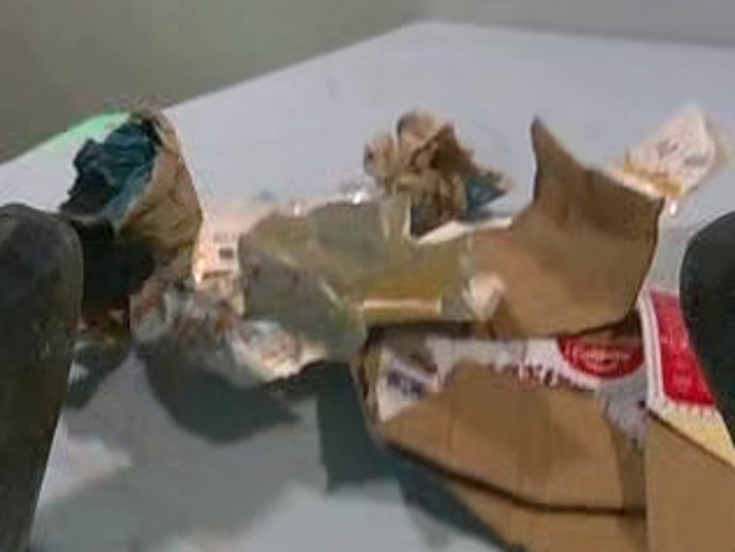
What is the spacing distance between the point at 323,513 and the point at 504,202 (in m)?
0.261

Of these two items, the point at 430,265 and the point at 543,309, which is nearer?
the point at 430,265

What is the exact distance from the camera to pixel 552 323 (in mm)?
393

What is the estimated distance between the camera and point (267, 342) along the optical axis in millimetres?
344

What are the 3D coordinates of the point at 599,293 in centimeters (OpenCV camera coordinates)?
(9.6, 0.7, 40.0)

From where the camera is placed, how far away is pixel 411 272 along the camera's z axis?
34.0 cm

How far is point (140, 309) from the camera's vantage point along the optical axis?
36.6cm

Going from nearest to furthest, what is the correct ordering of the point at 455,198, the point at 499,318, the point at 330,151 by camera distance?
the point at 499,318 → the point at 455,198 → the point at 330,151

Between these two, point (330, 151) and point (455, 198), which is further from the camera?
point (330, 151)

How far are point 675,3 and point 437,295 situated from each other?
0.660 m

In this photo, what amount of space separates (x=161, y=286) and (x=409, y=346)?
0.102m

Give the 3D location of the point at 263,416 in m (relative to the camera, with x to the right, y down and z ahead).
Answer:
(-0.042, 0.055, 0.372)

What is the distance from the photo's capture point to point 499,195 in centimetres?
52.1

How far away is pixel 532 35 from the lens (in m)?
0.937

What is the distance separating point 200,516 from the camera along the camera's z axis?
1.057 feet

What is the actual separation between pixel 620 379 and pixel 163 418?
0.587 ft

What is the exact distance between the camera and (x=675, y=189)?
1.469 feet

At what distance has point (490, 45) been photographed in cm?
91.4

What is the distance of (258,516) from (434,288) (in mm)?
100

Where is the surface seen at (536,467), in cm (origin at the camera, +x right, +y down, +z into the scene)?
(5.6, 6.4, 32.4)

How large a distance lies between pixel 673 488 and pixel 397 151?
0.889 ft

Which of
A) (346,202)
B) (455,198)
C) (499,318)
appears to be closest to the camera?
(346,202)
